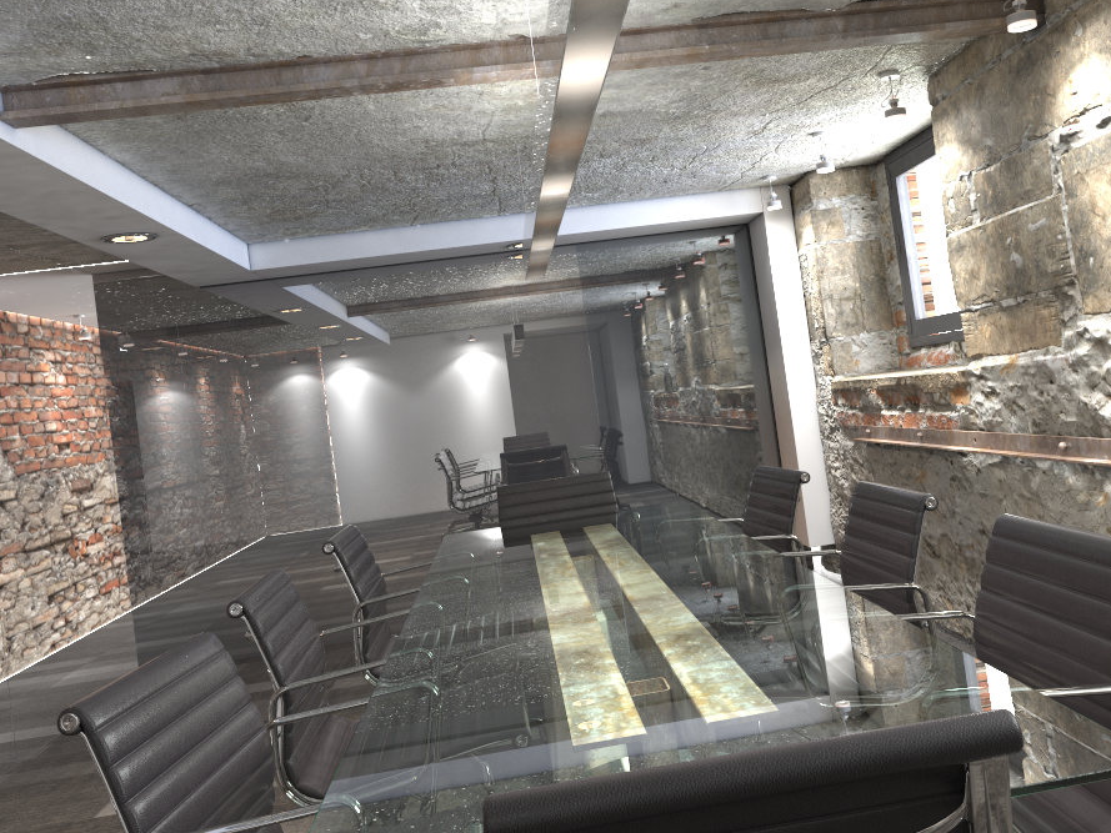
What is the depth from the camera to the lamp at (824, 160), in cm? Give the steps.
Opposite edges: (818, 129), (826, 174)
True size across the view ≈ 19.8 cm
Size in the image = √((826 − 818)² + (174 − 129)²) = 46 px
Focal length ≈ 1110 px
Distance from the camera = focal length × true size ÷ size in the image = 1110 × 19.8 ÷ 46 = 477.8 cm
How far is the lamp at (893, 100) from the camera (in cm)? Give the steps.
Opposite edges: (888, 68), (895, 116)
True size across the view ≈ 17.1 cm
Size in the image = √((895 − 888)² + (116 − 68)²) = 49 px
Distance from the camera = focal length × true size ÷ size in the image = 1110 × 17.1 ÷ 49 = 387.4 cm
